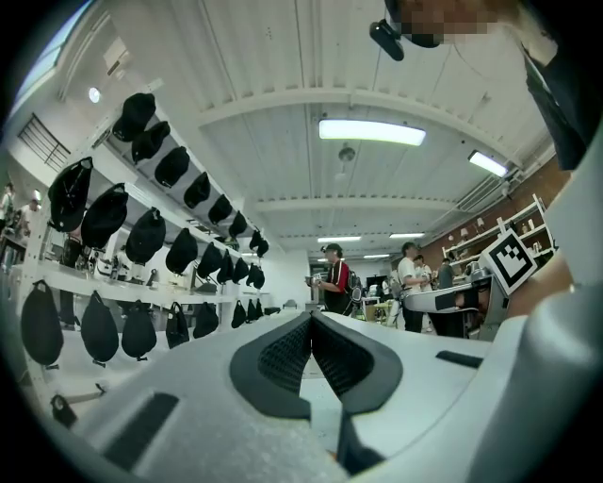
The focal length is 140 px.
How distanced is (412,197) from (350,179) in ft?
5.356

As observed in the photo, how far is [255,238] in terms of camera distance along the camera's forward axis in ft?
5.331

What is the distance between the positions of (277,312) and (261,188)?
2092 mm

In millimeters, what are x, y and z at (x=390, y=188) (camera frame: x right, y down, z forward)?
(1670, -1046, 2441)

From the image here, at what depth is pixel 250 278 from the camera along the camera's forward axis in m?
1.475

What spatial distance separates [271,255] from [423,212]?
4.969 m

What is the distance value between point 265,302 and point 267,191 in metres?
3.703

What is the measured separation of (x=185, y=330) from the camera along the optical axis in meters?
0.564

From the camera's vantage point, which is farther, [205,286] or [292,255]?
[292,255]

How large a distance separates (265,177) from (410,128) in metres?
2.111

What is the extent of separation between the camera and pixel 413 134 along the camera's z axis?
1061 mm

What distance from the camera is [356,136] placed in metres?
1.194

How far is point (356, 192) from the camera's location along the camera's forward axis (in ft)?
8.614

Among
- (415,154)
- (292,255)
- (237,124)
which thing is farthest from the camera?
(292,255)

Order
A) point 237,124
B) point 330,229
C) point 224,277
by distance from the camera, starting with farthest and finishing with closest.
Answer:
point 330,229
point 237,124
point 224,277

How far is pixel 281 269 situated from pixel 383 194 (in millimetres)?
3878

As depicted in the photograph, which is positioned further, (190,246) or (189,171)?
(189,171)

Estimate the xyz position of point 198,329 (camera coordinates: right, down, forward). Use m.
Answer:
(-0.644, 0.533, 0.667)

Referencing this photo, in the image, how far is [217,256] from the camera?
0.883 meters

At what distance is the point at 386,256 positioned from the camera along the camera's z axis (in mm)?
4788

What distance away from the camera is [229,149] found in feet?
5.365

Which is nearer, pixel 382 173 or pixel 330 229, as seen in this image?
pixel 382 173

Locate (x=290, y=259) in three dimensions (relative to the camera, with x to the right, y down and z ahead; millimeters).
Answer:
(-495, 642, 5024)
